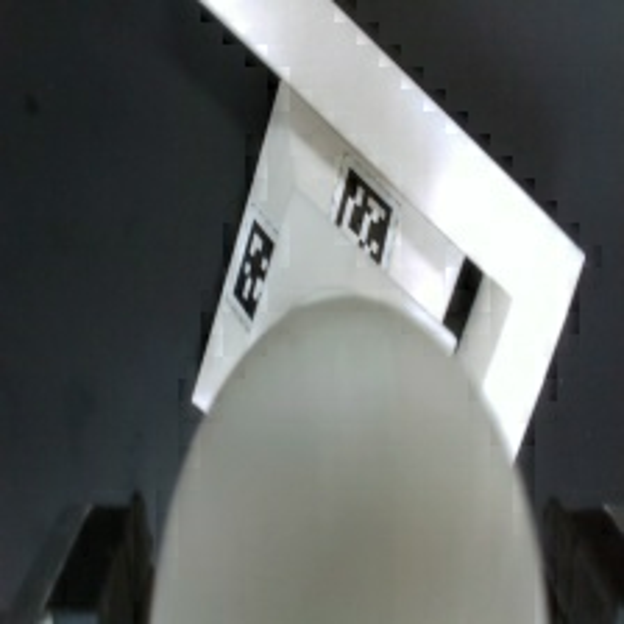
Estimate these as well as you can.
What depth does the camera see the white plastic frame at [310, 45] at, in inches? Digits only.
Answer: 5.7
